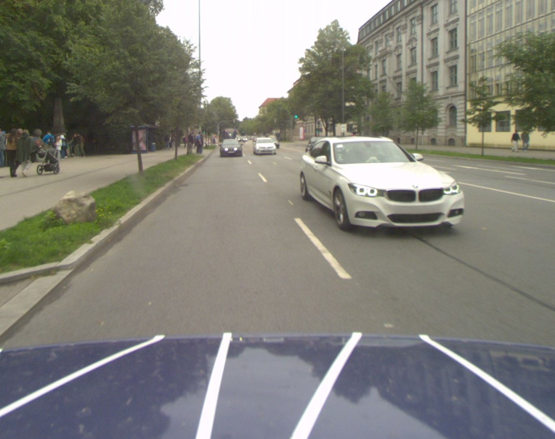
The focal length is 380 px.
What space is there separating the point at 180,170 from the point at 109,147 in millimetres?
18680

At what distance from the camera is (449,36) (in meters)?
44.4

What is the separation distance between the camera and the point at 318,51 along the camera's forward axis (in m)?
55.1

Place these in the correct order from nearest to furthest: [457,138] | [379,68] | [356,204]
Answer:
[356,204] < [457,138] < [379,68]

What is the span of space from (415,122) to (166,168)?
26.7 m

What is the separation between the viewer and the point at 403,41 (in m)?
54.7

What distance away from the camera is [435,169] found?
57.2ft

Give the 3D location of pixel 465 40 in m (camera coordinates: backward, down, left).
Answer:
(-41.40, -19.29, -20.16)

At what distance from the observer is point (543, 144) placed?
33.6 meters

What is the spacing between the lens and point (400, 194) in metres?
6.94

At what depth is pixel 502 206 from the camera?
897 centimetres

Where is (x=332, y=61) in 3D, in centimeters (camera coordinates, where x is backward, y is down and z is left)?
(-5586, -2368, -809)

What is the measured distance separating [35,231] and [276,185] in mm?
7657

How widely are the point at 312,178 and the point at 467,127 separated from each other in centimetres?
4121

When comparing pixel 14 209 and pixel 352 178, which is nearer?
pixel 352 178

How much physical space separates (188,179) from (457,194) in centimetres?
920

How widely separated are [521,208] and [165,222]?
23.8ft

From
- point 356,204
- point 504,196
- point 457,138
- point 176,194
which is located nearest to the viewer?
point 356,204

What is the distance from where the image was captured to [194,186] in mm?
12936

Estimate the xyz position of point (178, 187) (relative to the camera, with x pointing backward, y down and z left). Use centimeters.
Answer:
(-1270, -105, 340)

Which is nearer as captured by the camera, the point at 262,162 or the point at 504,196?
the point at 504,196

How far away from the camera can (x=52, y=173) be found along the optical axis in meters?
13.4
